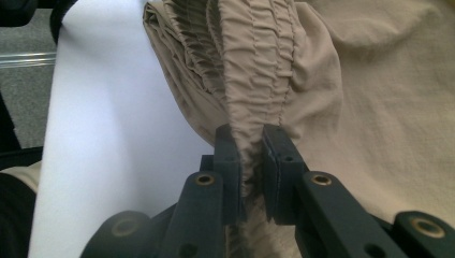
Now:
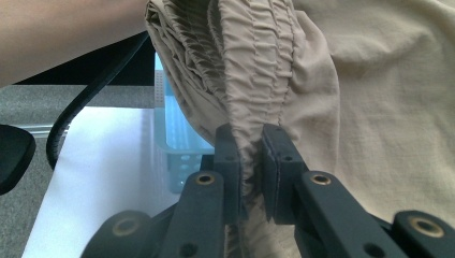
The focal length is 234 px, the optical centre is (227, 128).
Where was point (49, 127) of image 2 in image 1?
[26, 57]
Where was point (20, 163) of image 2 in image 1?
[28, 0]
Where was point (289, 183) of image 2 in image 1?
on the gripper
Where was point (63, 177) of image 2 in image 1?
[73, 23]
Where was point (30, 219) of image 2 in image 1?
[31, 140]
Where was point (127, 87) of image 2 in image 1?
hidden
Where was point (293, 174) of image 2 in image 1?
on the gripper
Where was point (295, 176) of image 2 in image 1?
on the gripper
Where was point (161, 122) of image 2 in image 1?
out of view
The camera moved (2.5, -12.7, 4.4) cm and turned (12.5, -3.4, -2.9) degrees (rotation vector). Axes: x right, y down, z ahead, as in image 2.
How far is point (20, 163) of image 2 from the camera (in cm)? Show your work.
In image 1: (28, 0)
Lens distortion: small
Without the rotation = (28, 0) rotated by (-12.5, 3.4, 2.9) degrees = (71, 56)
Disparity in y = 56 - 163 = -107 px
Pixels from centre = 56 - 128 = -72 px
Depth = (focal length * move down - pixels from centre * move ahead) / disparity = (234 * (-12.7) - (-72) * 4.4) / (-107) = (-2971.8 - (-316.8)) / (-107) = -2655 / (-107) = 24.8 cm
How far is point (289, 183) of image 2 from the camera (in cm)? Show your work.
In image 1: it moves with the camera, so can't triangulate
Depth by eye ≈ 7.5 cm
